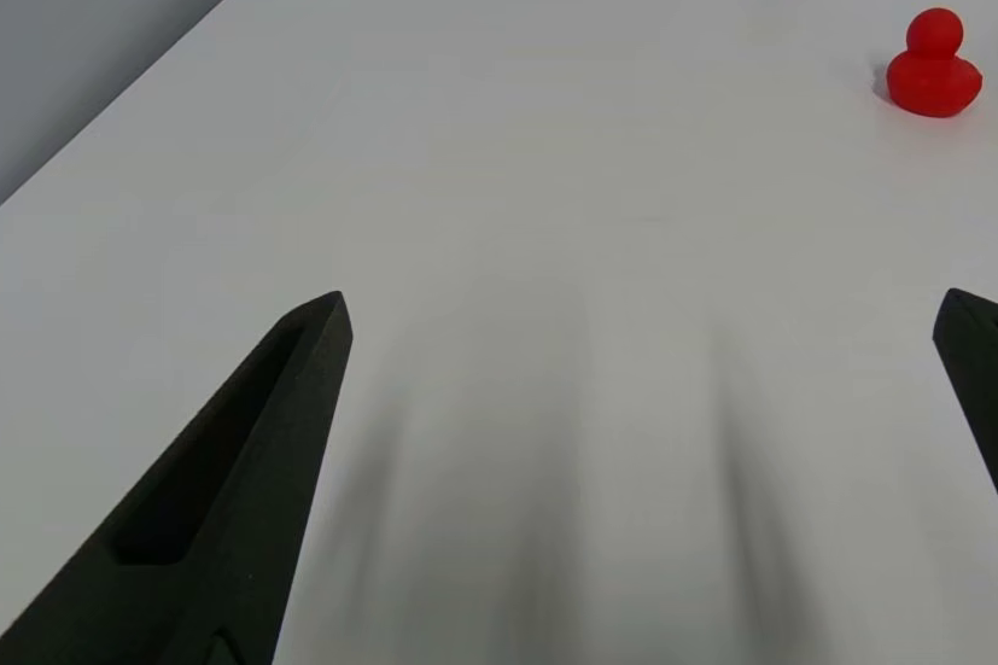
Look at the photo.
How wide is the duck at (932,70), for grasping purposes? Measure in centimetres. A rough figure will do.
~4 cm

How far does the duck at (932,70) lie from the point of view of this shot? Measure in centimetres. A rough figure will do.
~38 cm

